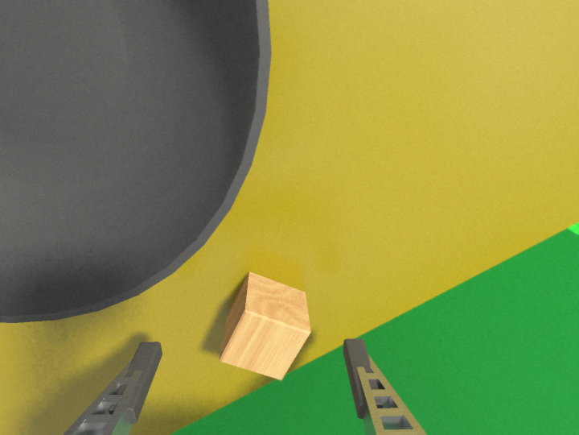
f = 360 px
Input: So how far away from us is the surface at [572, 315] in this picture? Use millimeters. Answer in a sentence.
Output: Measured from the camera, the surface at [572, 315] is 458 mm away.
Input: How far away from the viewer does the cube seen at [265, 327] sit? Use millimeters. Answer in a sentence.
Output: Measured from the camera, the cube seen at [265, 327] is 150 mm away.
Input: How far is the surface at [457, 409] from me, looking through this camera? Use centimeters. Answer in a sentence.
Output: The camera sees the surface at [457, 409] at a depth of 44.8 cm.
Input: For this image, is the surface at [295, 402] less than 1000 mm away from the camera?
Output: yes
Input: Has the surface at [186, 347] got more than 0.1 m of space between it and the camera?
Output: yes
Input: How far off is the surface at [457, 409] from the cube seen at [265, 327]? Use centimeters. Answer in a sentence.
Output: Between the cube seen at [265, 327] and the surface at [457, 409], the distance is 41.8 cm.
